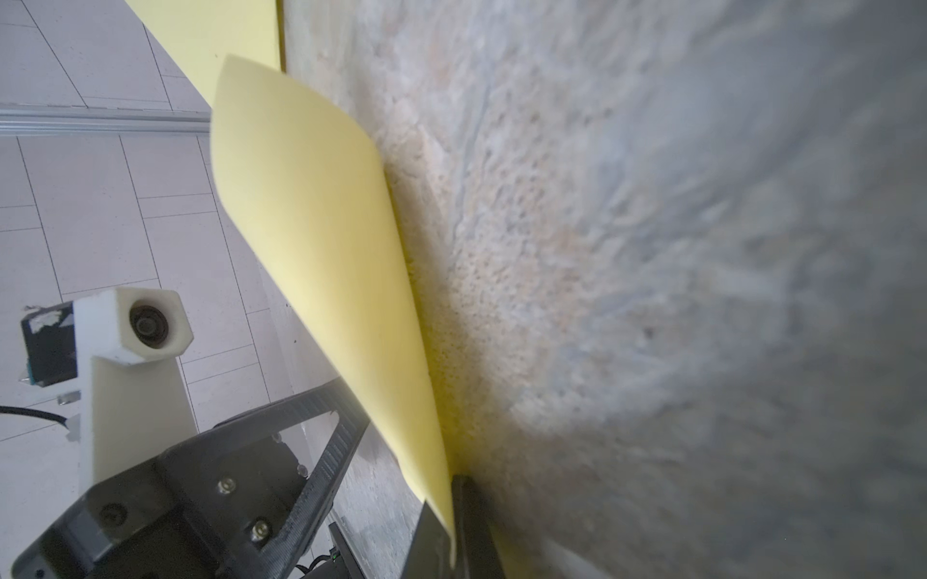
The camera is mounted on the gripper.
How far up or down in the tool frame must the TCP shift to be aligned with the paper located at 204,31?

up 12.5 cm

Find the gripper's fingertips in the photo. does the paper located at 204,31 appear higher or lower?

higher

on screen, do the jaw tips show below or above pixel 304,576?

above

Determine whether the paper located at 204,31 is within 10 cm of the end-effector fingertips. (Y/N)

N

